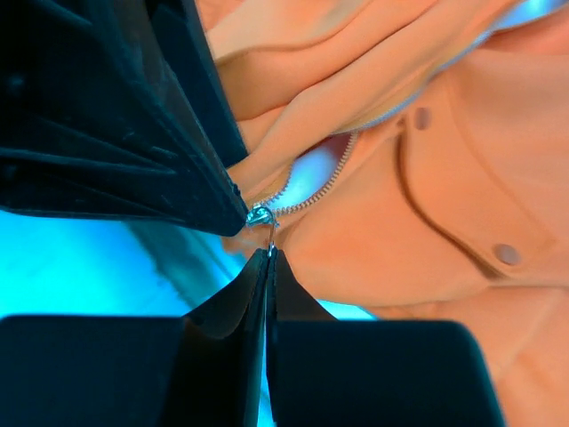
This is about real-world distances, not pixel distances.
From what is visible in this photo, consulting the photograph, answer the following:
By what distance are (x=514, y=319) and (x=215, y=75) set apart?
0.895ft

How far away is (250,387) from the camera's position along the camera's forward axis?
6.5 centimetres

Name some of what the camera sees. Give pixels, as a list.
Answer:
- zipper teeth [329, 184]

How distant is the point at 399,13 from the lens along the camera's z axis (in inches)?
6.62

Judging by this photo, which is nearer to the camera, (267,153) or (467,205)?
(267,153)

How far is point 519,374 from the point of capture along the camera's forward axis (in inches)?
11.02

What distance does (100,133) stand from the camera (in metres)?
0.099

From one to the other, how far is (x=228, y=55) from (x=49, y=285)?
0.817 ft

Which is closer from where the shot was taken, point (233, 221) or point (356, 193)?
point (233, 221)

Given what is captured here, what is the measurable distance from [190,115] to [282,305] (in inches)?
2.31

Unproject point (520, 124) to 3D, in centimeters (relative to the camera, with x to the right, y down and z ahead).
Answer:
(18.8, -7.6, 27.5)

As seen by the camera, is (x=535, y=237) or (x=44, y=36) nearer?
(x=44, y=36)

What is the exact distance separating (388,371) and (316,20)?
6.92 inches

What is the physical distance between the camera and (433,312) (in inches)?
10.77

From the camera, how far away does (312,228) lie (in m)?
0.254

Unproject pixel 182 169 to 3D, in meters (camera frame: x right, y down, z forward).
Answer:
(-0.032, -0.016, 0.110)

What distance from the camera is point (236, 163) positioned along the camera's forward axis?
14.9 centimetres

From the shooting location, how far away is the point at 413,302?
0.256m
